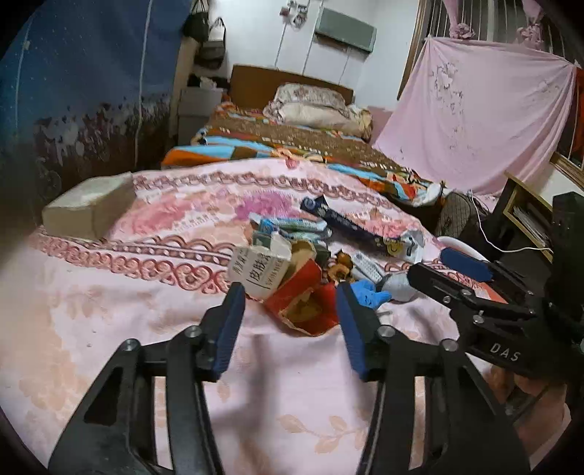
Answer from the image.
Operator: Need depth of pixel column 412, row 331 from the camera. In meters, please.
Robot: About 0.138 m.
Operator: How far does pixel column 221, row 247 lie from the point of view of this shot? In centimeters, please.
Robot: Its depth is about 18.8 cm.
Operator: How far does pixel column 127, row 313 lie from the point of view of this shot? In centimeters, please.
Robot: Maybe 11.9 cm.
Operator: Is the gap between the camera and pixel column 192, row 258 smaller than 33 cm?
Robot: Yes
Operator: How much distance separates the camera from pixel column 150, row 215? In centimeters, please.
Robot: Depth: 22.1 cm.
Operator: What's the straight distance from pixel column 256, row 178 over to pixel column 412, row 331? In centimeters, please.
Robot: Best guess: 26.9 cm.
